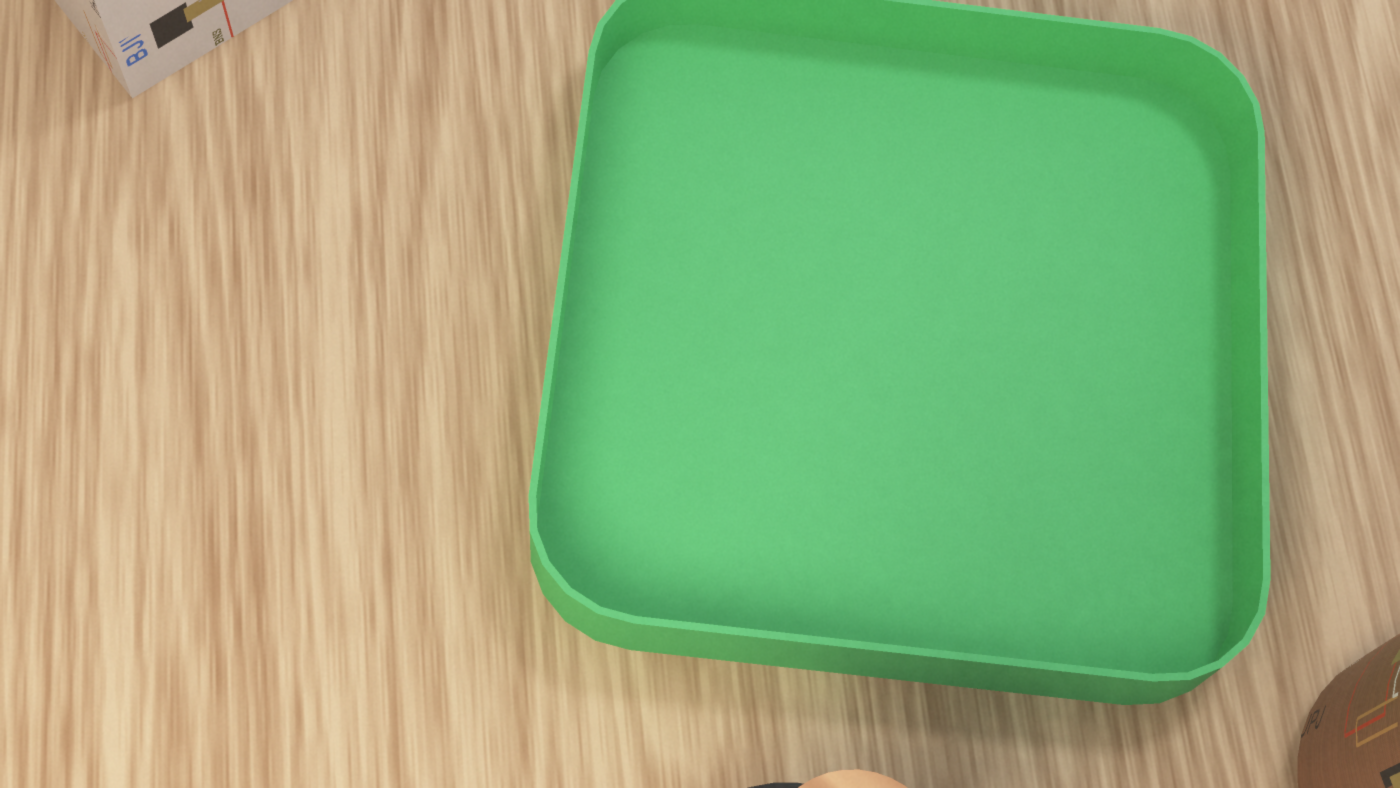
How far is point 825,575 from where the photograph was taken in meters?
0.570

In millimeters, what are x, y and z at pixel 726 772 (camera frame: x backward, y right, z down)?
(-550, 7, 106)

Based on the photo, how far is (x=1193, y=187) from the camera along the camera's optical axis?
626mm

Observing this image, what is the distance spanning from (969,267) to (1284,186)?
0.360 ft

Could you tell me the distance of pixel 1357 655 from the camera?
576 millimetres

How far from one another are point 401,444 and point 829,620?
13.5 cm

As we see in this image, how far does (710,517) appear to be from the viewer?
1.884ft

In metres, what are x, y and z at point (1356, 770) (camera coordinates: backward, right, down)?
(-0.515, 0.171, 0.098)

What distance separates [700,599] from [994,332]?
0.124m

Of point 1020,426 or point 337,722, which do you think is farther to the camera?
point 1020,426

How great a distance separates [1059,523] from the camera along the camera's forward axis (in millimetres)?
581

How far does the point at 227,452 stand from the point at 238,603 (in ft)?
0.150

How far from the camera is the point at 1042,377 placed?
1.962ft

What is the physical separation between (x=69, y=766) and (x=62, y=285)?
14.5 centimetres

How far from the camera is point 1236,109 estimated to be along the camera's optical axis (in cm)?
61.9

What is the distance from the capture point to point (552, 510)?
22.51 inches

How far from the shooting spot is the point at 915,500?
581 millimetres

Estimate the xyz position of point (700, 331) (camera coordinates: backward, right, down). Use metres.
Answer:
(-0.596, 0.000, -0.019)

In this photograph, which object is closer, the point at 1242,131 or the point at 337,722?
the point at 337,722

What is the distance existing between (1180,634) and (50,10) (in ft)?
1.304
